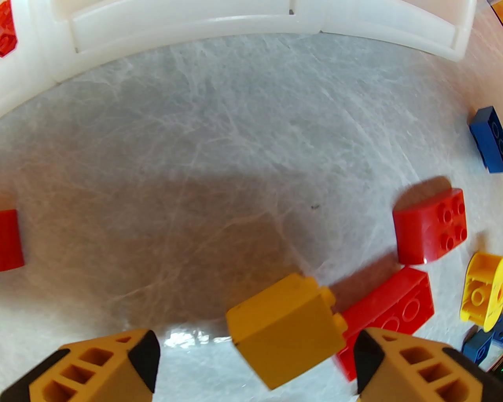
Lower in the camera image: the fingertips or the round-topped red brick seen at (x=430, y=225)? The fingertips
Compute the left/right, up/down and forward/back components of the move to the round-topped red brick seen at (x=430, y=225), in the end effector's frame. 10.3 cm to the right, 2.3 cm up, 3.4 cm forward
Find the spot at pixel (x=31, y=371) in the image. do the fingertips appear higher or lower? Higher
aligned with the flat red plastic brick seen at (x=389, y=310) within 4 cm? Nope
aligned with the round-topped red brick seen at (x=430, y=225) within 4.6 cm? Nope
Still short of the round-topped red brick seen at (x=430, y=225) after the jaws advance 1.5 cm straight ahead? Yep
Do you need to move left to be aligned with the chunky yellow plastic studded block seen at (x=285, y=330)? Nope
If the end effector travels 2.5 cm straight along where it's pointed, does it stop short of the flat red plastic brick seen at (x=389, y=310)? Nope
